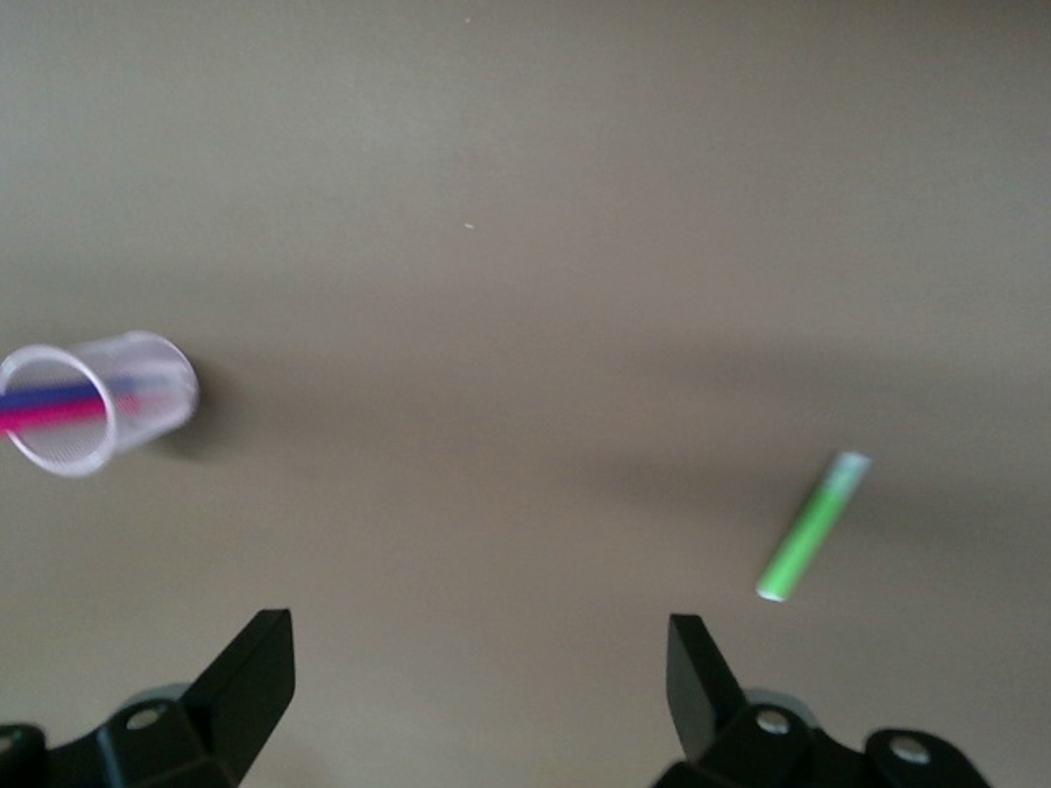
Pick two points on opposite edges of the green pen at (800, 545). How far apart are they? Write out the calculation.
Real size ≈ 13.4 cm
Edge pixels: (767, 598), (858, 454)
Size in pixels = sqrt((858 - 767)^2 + (598 - 454)^2) = 170 px
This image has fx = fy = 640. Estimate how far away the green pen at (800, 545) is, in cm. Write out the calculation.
Depth = focal length * real size / size in pixels = 640 * 13.4 / 170 = 50.4 cm
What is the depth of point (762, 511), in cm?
49.5
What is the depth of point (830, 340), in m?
0.456
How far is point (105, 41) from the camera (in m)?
0.466
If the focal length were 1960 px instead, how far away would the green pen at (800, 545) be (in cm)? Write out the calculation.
Depth = focal length * real size / size in pixels = 1960 * 13.4 / 170 = 154.5 cm
